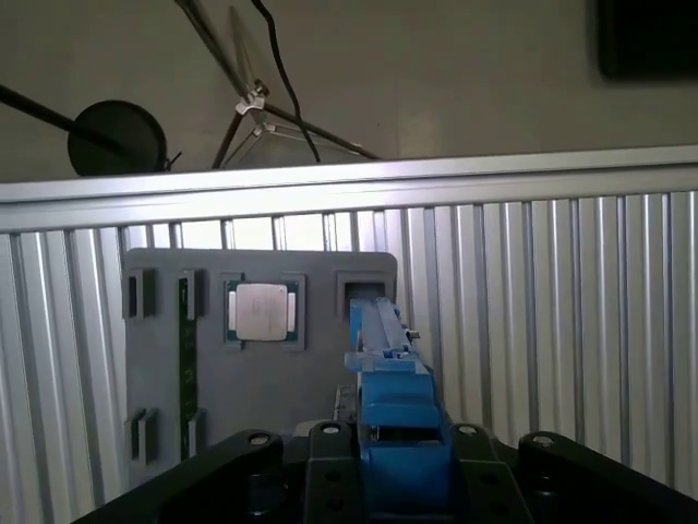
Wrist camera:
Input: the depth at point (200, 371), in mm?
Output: 328 mm
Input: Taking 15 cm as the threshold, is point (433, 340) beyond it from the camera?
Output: Yes
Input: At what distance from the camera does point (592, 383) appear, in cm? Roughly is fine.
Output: 36 cm
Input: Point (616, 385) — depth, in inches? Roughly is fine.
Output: 14 in
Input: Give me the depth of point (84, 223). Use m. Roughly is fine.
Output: 0.32 m
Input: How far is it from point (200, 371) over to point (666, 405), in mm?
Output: 390 mm
